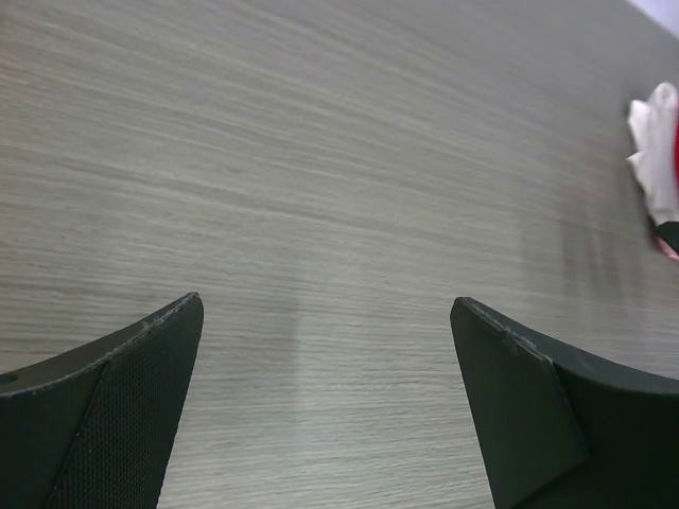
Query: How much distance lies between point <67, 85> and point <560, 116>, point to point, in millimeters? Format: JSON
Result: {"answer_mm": 465}
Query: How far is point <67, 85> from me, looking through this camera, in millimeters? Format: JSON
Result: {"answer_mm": 224}
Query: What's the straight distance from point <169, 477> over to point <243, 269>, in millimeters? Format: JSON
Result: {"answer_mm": 114}
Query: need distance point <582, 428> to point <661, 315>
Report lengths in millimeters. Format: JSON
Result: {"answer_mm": 505}
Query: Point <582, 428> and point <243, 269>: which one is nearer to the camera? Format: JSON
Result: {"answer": "point <582, 428>"}
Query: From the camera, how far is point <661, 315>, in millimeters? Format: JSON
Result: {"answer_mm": 465}
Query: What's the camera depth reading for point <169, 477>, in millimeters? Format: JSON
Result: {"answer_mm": 205}
